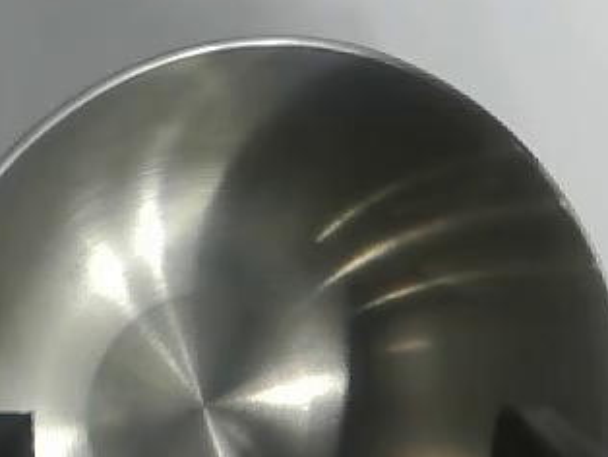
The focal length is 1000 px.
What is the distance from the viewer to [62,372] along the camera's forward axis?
320 mm

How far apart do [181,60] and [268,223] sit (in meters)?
0.09

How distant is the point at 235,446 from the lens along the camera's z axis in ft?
1.13

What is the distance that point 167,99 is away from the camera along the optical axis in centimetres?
27.2

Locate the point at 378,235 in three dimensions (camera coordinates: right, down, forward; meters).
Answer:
(0.024, 0.002, 0.323)

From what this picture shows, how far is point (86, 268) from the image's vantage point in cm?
31.7

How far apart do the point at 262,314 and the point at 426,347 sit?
0.06 m

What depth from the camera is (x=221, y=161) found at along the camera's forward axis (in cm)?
31.2

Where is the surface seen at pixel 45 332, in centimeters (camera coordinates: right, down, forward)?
(-8.2, 3.3, 31.5)

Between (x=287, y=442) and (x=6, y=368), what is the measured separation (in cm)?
10.0

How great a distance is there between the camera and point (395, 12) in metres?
0.39

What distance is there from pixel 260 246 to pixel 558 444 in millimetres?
236

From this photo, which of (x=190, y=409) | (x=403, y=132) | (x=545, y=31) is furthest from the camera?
(x=545, y=31)

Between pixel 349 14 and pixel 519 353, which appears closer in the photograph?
pixel 519 353

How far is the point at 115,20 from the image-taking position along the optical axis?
0.34 metres

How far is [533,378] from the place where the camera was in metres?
0.30

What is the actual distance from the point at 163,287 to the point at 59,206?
5.4cm

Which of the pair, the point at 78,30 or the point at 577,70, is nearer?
the point at 78,30

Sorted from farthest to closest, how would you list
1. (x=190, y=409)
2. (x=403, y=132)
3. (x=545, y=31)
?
(x=545, y=31) → (x=190, y=409) → (x=403, y=132)

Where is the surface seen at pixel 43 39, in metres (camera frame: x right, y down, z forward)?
(-0.086, -0.062, 0.330)

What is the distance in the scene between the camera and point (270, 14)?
1.201 feet

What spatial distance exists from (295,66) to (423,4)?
0.14 metres
